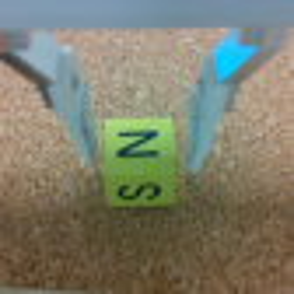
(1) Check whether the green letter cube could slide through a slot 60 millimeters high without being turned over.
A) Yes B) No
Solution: A
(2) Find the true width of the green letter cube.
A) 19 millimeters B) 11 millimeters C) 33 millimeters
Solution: C
